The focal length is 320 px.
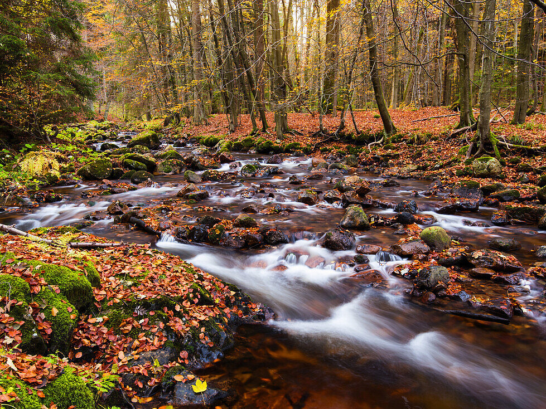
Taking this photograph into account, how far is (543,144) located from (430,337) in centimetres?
1087

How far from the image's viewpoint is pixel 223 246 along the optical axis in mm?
7208

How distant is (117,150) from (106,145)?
7.43 ft

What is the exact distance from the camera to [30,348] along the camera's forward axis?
8.48 feet

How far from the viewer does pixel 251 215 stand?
901 centimetres

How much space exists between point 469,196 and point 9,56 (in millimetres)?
16755

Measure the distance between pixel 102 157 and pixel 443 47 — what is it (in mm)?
20550

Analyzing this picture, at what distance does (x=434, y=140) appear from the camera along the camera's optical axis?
49.5 feet

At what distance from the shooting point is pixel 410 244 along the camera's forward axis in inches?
261

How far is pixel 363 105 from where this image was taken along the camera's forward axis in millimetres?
34061

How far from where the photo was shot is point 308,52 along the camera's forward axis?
17811 mm

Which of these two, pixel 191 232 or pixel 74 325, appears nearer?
pixel 74 325

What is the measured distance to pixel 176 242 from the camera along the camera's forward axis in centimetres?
726

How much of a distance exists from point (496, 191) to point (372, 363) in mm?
8470

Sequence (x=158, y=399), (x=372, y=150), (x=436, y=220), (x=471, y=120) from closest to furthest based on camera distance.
1. (x=158, y=399)
2. (x=436, y=220)
3. (x=471, y=120)
4. (x=372, y=150)

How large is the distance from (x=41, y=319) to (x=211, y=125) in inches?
961

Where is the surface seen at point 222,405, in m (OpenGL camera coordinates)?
(-0.48, -1.89, -3.04)

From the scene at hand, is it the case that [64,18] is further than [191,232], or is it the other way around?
[64,18]

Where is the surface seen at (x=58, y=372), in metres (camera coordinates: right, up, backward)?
(-1.65, -1.29, -2.43)

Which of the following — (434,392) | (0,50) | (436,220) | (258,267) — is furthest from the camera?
(0,50)

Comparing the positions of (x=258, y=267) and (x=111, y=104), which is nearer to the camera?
(x=258, y=267)

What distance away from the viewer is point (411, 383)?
148 inches

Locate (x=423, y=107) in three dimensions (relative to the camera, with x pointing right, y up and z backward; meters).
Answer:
(11.67, 7.56, -25.73)
